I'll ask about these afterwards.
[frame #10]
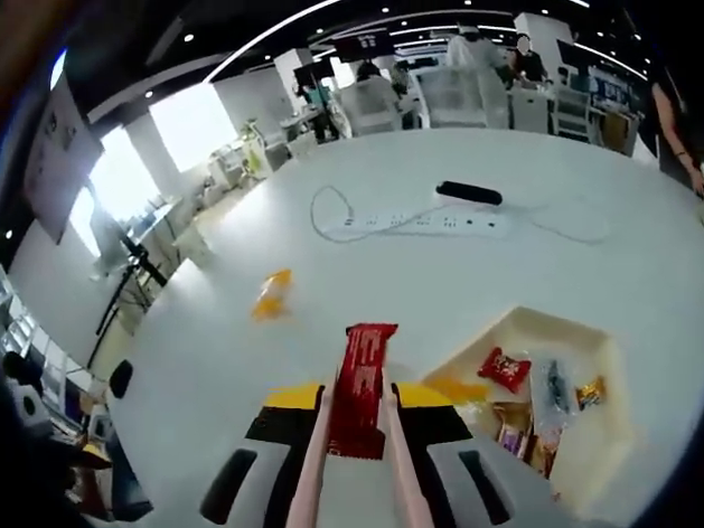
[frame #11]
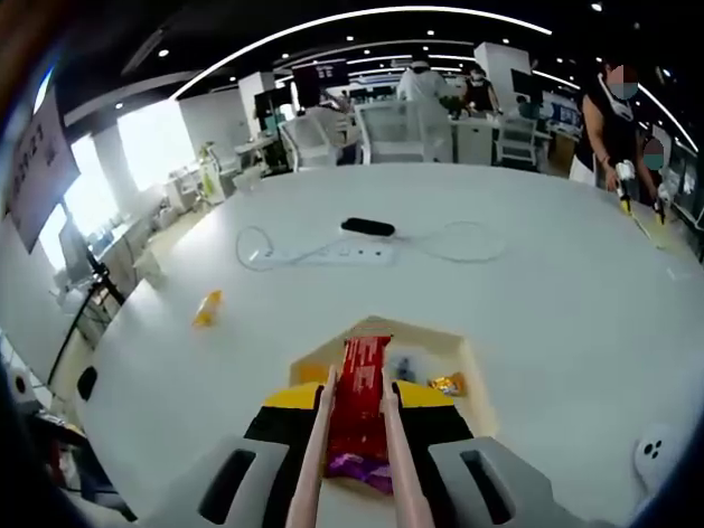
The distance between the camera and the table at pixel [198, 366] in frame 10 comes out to 27.9 cm.
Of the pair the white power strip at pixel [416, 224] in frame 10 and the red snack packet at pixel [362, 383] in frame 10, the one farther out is the white power strip.
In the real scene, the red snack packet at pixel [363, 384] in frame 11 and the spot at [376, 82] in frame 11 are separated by 672.4 cm, point to point.
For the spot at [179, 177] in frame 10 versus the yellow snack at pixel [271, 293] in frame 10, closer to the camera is the yellow snack at pixel [271, 293] in frame 10.
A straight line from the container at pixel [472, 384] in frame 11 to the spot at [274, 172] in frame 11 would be 398.6 cm long.
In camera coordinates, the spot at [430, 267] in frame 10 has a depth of 28.5 cm.
